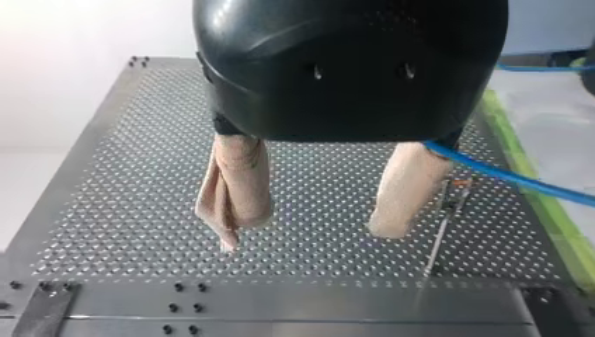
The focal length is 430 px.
need distance point (98,195) to point (159,260)
Give it in mm. A rough figure will do. Spell it out.

One hundred seventy-nine millimetres

Range to point (30,89), in mm? A rough figure will do. Spell it out.

One thousand six hundred three millimetres

What is the range offset of point (166,139) behind point (159,260), in mm? A rough figure will do. Spell it out.

Two hundred twelve millimetres

For this image, determine the depth of point (98,195). Give it in mm. A rough figure will do. Spell it out.

Six hundred eighty-four millimetres

dist point (334,322) to point (30,89), in mm? A rough figure will do. Spell it out.

One thousand six hundred millimetres

Please report the distance between the lens and point (334,322). Give it in mm. A rough figure will do. Spell it out.

Five hundred twenty-four millimetres

